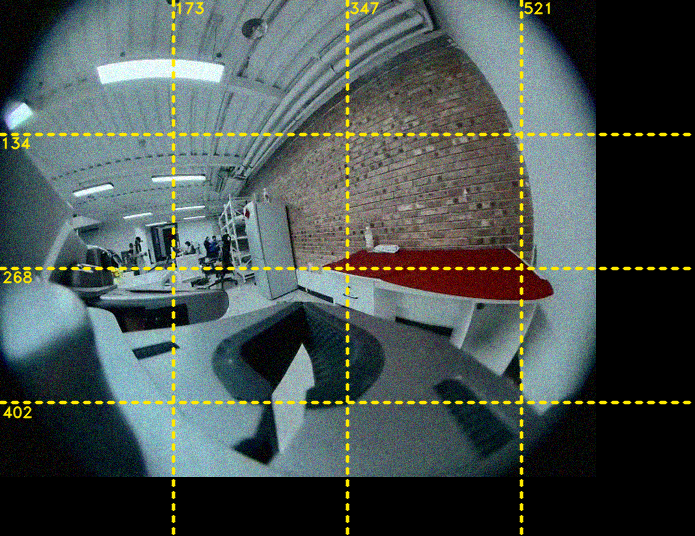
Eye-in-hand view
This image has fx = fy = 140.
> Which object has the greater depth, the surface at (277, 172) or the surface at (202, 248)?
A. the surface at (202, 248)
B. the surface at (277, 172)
A. the surface at (202, 248)
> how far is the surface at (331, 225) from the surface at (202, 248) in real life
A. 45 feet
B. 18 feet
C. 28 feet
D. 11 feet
B. 18 feet
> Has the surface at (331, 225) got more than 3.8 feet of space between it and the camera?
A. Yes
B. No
A. Yes
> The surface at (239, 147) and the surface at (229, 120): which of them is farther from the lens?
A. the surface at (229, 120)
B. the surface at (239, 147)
B. the surface at (239, 147)
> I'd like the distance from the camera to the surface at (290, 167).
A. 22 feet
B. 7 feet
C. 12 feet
B. 7 feet
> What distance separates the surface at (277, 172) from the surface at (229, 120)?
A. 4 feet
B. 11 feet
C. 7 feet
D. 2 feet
A. 4 feet
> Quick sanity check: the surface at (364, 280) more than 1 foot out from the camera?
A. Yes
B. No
A. Yes
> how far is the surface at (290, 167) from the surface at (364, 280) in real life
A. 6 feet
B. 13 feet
A. 6 feet
